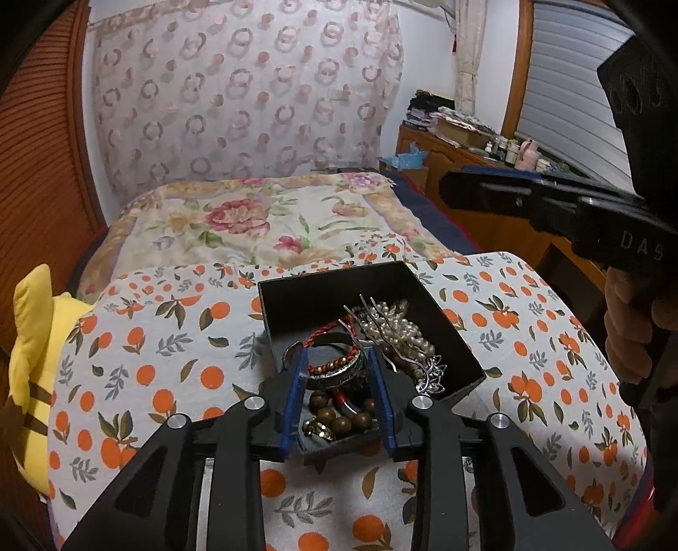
- Relative to the camera, is the black box at column 446, row 350 farther off than the spot at pixel column 308, row 135?
= No
- Distance of the orange-print table at column 170, row 360 relative to the black box at column 446, row 350, in inches?
= 9.2
- Tell me how far into the scene the orange-print table at column 170, row 360 sits, measured from the camera. (Unit: inches)
= 7.4
- Out of the spot at pixel column 148, row 432 and the spot at pixel column 187, row 172, which one is the farther away?
= spot at pixel column 187, row 172
- the depth at the spot at pixel column 184, row 140, in inches?
= 54.0
- Looking at this photo, what's the depth of the spot at pixel column 551, row 270, in inches?
= 44.8
- In three-dimensional space, how far apart are the spot at pixel column 187, row 172 and the spot at pixel column 308, row 135, in inches?
= 37.3
- What distance separates the spot at pixel column 262, row 207 from the camera, in inches?
= 38.7
